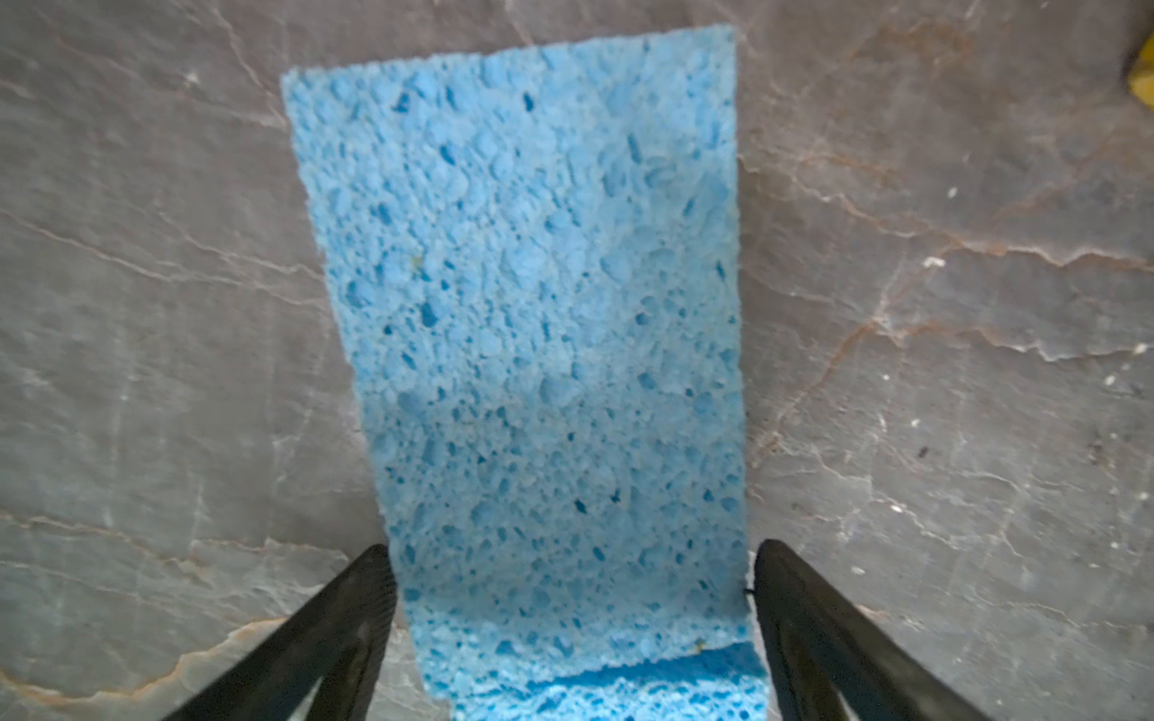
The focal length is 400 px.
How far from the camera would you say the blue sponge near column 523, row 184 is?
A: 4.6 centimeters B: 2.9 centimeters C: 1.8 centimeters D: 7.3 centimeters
D
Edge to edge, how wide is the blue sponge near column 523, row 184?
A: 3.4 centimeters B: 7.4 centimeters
B
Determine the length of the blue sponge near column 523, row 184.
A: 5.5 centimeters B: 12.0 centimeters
B
